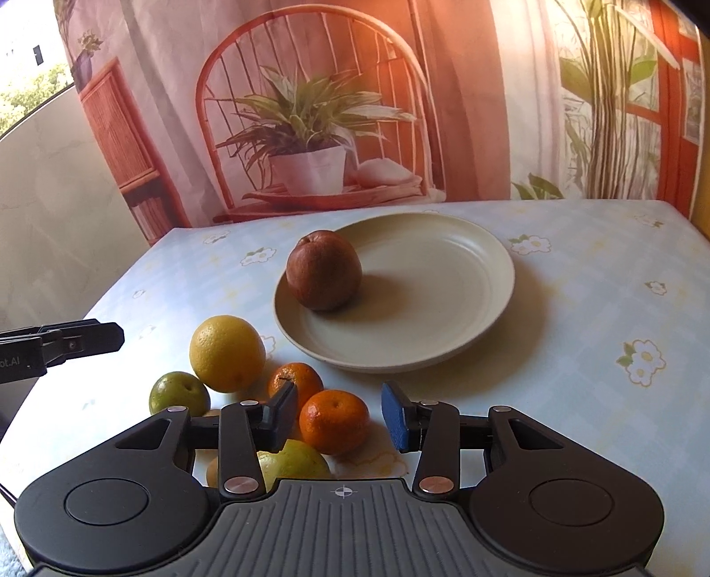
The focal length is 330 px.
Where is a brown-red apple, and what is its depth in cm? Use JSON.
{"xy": [323, 270], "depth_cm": 24.9}
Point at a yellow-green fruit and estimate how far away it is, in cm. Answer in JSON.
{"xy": [293, 462], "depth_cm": 13.8}
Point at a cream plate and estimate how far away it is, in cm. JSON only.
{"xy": [422, 311], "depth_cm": 25.2}
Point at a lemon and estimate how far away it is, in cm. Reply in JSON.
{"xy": [227, 353], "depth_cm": 21.1}
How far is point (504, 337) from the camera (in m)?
0.217
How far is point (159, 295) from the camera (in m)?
0.394
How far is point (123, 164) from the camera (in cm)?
59.4
